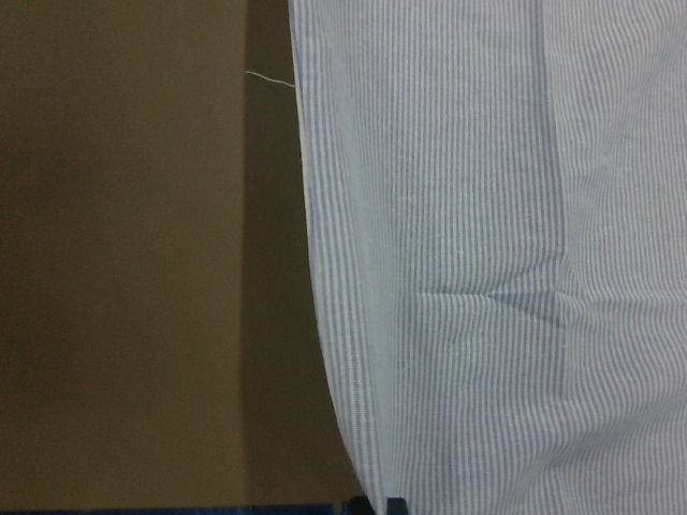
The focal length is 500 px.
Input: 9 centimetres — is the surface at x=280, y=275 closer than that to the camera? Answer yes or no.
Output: No.
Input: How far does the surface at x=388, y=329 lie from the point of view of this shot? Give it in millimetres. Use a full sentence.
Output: Along the camera's viewing axis, the surface at x=388, y=329 is 198 millimetres out.
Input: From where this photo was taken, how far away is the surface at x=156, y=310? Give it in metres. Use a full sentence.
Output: The surface at x=156, y=310 appears at a camera distance of 0.198 metres.
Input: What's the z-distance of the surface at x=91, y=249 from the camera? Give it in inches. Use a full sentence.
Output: The camera is separated from the surface at x=91, y=249 by 7.8 inches.
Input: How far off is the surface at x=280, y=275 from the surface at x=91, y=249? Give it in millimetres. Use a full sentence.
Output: As the crow flies, the surface at x=91, y=249 to the surface at x=280, y=275 is 75 millimetres.
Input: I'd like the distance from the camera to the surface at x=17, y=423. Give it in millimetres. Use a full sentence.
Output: From where the picture was taken, the surface at x=17, y=423 is about 184 millimetres away.
